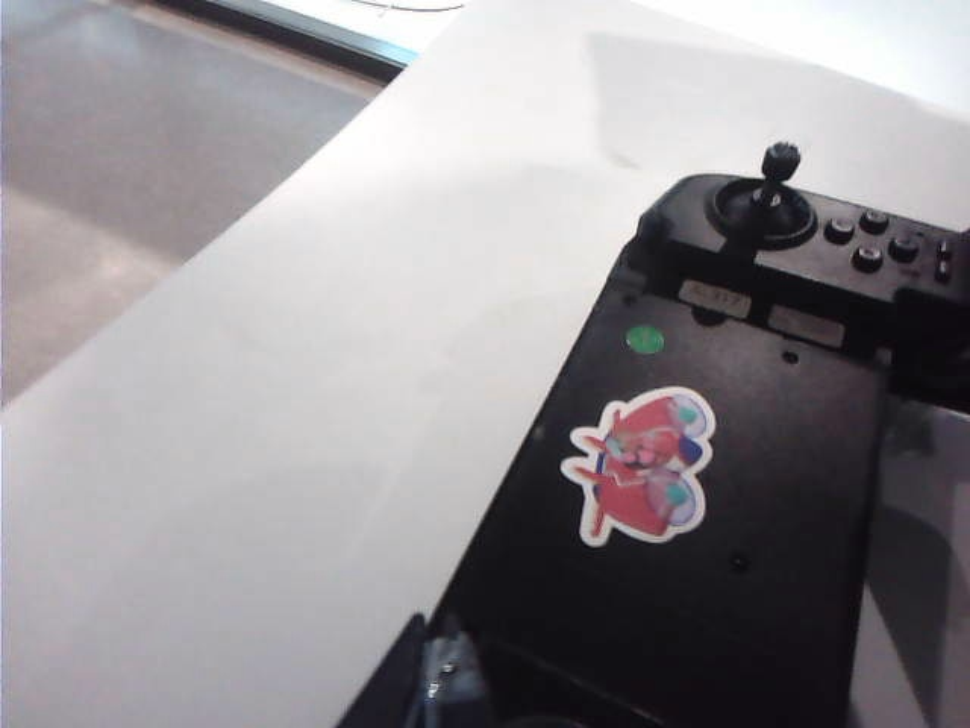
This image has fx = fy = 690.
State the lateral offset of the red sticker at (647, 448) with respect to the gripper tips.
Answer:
Probably 0.045 metres to the right.
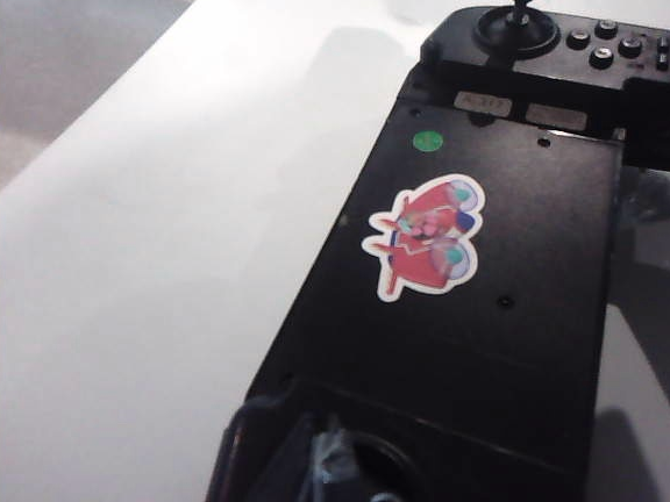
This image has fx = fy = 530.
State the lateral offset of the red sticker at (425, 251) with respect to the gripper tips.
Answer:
Probably 0.025 metres to the right.
